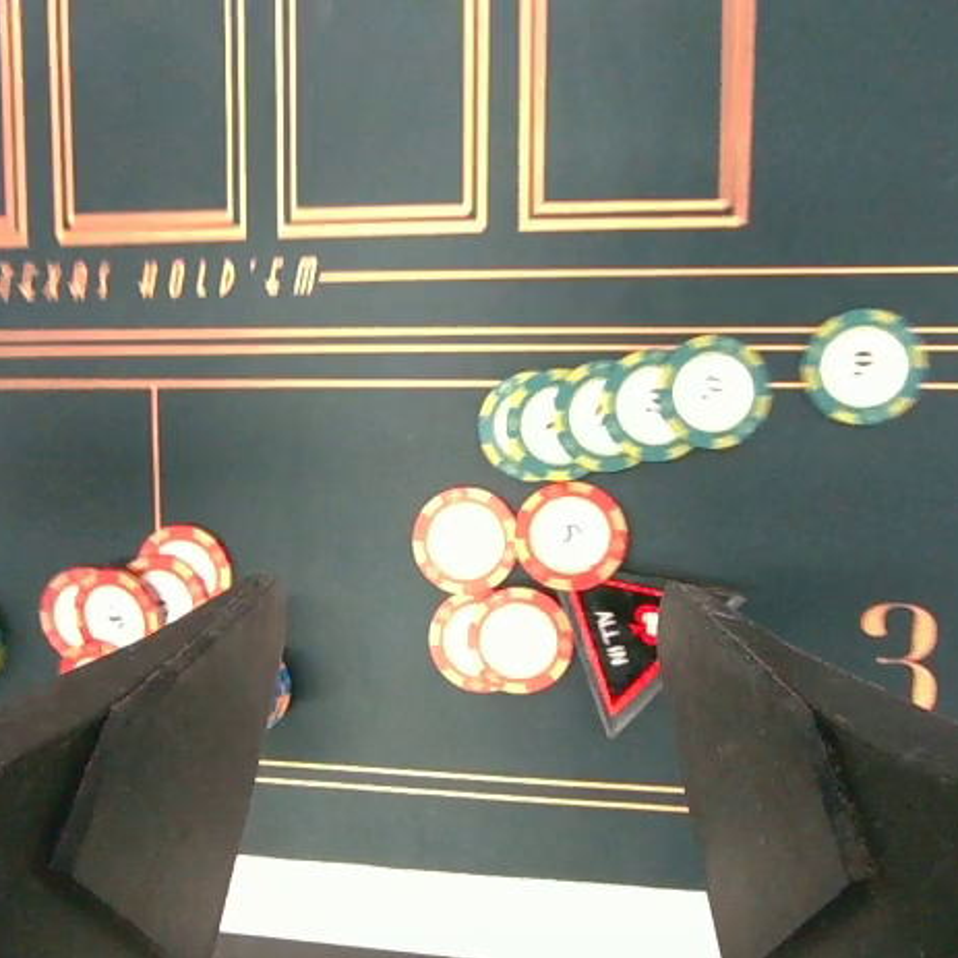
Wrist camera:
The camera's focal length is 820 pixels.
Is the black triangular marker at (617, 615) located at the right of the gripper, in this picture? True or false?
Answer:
True.
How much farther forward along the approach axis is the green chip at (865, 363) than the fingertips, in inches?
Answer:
Estimated 5.3 in.
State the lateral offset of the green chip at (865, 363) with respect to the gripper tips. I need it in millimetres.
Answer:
134 mm right, approximately.
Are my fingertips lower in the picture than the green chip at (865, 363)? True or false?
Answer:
True.
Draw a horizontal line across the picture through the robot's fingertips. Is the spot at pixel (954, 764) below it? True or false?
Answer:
True.
